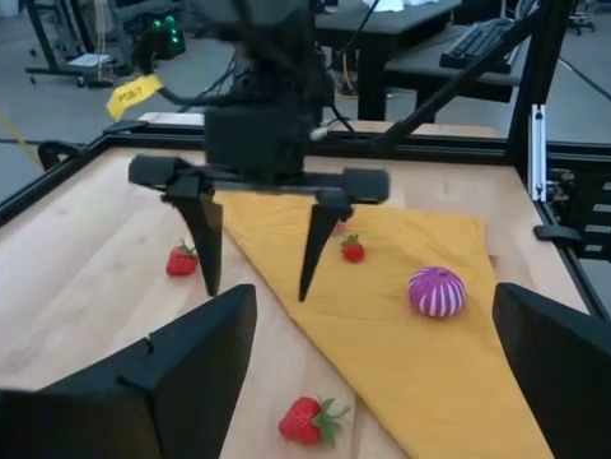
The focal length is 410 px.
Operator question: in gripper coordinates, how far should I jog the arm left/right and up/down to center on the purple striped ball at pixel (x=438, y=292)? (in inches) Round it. 3 in to the right, then 5 in down.
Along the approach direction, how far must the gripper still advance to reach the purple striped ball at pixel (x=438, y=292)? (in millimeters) 253 mm.
